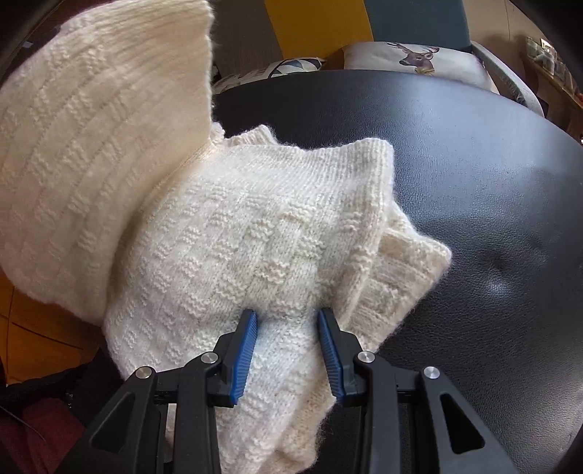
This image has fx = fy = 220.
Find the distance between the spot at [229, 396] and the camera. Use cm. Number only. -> 6.4
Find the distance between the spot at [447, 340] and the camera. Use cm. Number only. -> 10.3
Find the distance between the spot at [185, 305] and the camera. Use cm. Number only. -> 13.5
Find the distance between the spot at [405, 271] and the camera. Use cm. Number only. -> 11.0
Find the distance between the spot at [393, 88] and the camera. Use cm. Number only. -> 22.8
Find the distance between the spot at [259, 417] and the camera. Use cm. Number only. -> 9.5
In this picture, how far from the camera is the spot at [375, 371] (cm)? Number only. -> 6.8
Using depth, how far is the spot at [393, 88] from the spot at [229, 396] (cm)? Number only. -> 37.2
